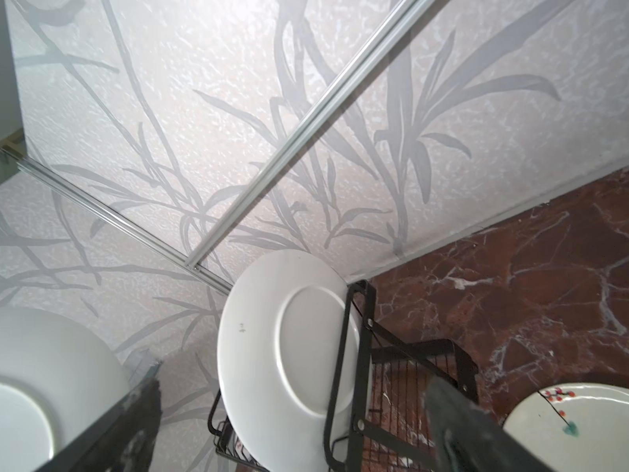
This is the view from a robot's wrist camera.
Question: What left-right shift would put the TCP in line with the lettered plate located at (282, 360)? [m]
Answer: left: 0.009 meters

Question: if the hand moves 0.16 meters straight ahead, does it still fall short of the lettered plate located at (282, 360)
Answer: no

